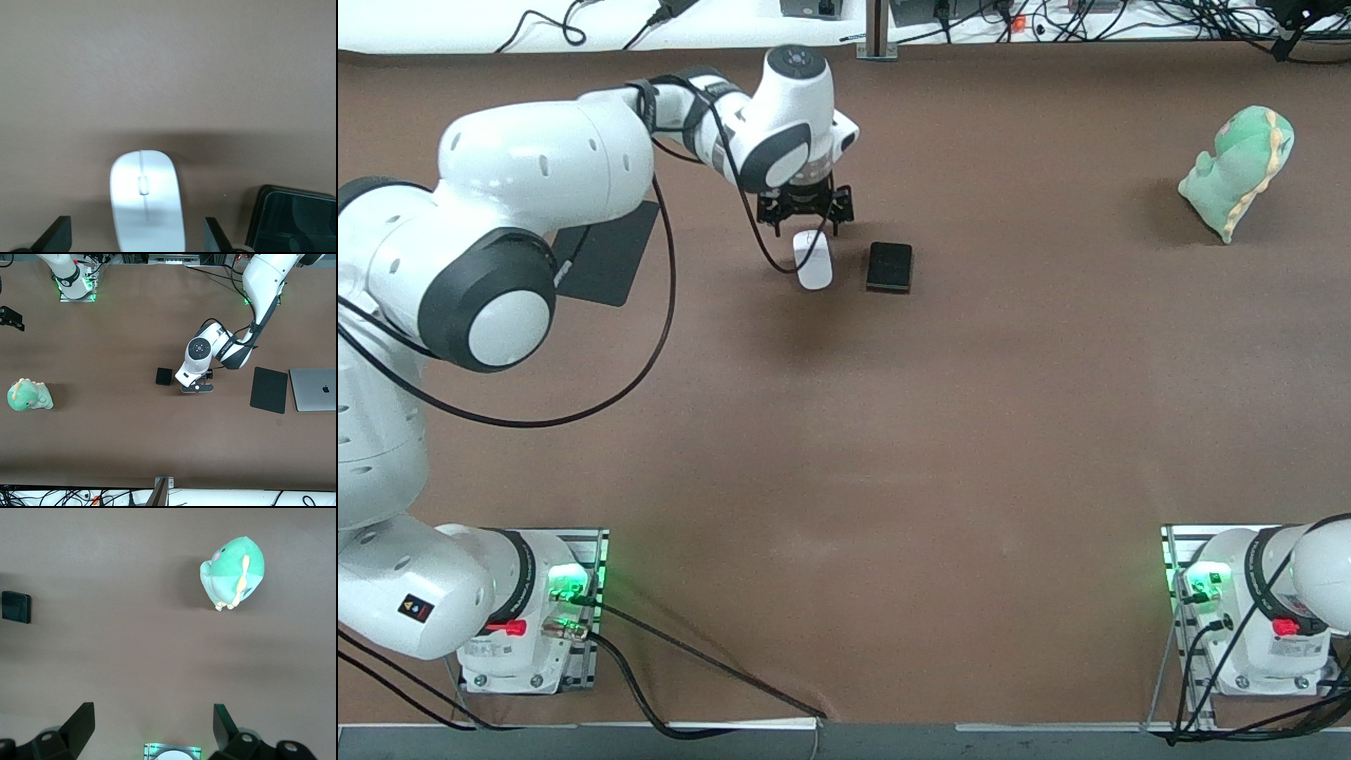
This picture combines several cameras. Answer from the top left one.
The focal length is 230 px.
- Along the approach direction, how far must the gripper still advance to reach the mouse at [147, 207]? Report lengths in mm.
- 30 millimetres ahead.
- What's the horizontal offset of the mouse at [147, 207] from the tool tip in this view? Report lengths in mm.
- Maybe 6 millimetres right.
